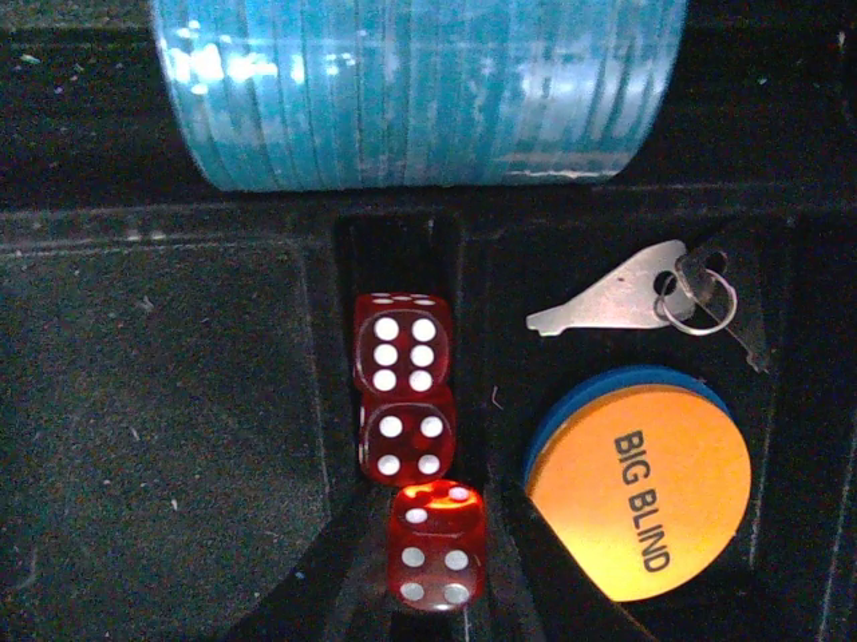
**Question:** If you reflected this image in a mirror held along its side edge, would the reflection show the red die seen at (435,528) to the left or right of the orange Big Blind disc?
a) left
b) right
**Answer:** b) right

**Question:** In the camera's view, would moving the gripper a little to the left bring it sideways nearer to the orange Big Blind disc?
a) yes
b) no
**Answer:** b) no

